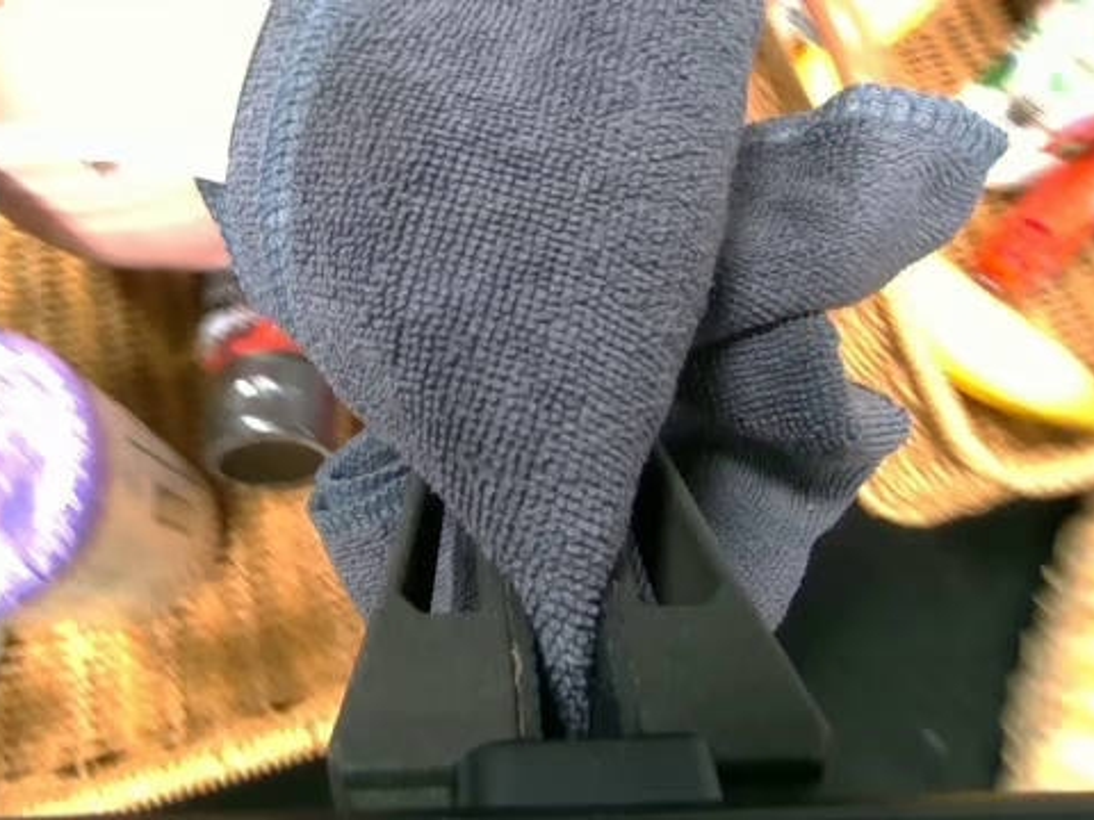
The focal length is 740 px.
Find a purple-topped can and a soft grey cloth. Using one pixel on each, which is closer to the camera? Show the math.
Purple-topped can: at (5, 502), depth ≈ 15.5 cm
Soft grey cloth: at (486, 235), depth ≈ 8.2 cm
Depths: 8.2 < 15.5
Answer: soft grey cloth
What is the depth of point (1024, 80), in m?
0.283
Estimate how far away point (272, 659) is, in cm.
25.7
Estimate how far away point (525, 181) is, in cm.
8.4
